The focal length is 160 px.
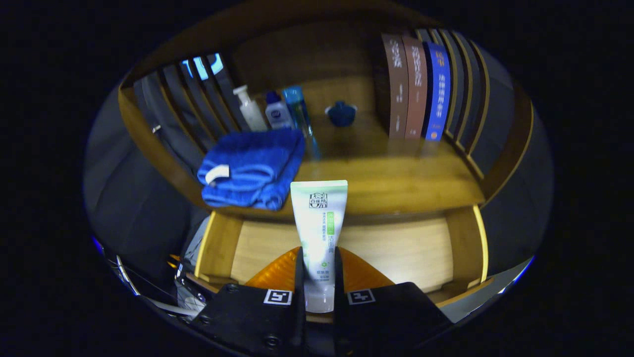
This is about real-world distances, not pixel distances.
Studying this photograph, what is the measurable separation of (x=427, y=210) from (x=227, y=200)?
1.026 feet

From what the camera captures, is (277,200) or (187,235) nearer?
(277,200)

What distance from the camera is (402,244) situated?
0.27 meters

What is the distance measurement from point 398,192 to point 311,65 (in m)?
0.40

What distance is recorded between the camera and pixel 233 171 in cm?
24.2

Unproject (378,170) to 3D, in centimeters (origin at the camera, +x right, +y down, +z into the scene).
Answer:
(9.6, -2.8, 25.6)

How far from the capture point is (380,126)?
343 mm

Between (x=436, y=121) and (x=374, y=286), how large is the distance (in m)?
0.34

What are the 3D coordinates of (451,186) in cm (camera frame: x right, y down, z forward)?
(21.4, 0.2, 20.1)

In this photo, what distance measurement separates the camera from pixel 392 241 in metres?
0.28

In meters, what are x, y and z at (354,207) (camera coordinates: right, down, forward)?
(0.047, 0.035, 0.219)

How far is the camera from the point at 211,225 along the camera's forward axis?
263mm

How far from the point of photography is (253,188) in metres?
0.23

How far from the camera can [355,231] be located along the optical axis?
0.32 m

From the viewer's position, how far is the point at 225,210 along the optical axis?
0.851 feet

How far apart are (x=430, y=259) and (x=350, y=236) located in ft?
0.60

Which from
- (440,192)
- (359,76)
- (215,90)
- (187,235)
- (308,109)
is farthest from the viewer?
(187,235)

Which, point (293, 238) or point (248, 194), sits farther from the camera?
point (293, 238)

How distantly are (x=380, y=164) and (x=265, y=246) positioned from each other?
0.999ft

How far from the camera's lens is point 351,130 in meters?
0.35

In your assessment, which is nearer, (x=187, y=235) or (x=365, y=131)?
(x=365, y=131)

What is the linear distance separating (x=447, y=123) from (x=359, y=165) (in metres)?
0.24

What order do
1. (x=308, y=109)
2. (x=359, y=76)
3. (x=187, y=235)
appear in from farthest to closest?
(x=187, y=235) > (x=308, y=109) > (x=359, y=76)
